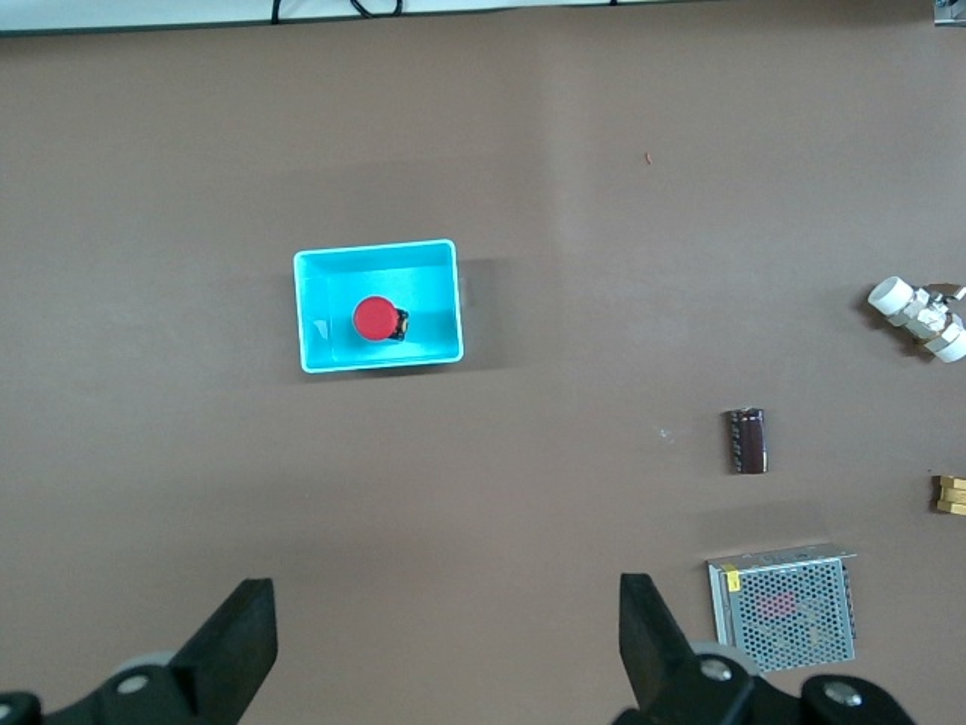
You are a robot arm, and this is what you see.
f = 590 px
A grasp on the red button requires a jaw opening of about 4 cm.
The red button lies at roughly 51 cm from the camera.
